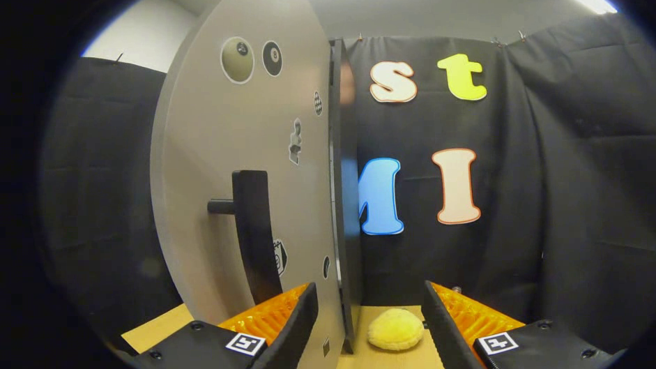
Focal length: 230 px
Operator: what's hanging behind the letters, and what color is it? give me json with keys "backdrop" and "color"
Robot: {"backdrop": "curtain", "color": "black"}
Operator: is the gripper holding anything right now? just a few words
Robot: doesn't look like it
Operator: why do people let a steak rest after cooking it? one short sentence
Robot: resting helps the meat hold onto its juices when you cut it.
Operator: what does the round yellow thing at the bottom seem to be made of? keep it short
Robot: soft, fuzzy fabric
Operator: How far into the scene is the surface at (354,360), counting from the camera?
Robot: about 43.7 cm
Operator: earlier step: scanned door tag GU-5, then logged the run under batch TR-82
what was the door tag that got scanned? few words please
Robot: GU-5
